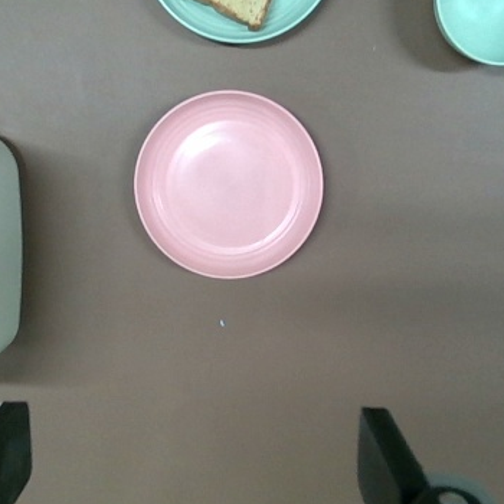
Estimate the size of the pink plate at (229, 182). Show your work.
Actual size ≈ 20.1 cm
Edges: (134, 185), (323, 185)
Size in the image = 323 - 134 = 189 px
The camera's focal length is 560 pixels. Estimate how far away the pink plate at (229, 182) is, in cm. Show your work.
Distance from the camera = focal length * actual size / size in the image = 560 * 20.1 / 189 = 59.6 cm
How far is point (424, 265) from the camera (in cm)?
61.8
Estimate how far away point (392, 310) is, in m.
0.628
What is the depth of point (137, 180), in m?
0.596
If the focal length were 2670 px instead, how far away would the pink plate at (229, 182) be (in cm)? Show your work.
Distance from the camera = focal length * actual size / size in the image = 2670 * 20.1 / 189 = 284.0 cm
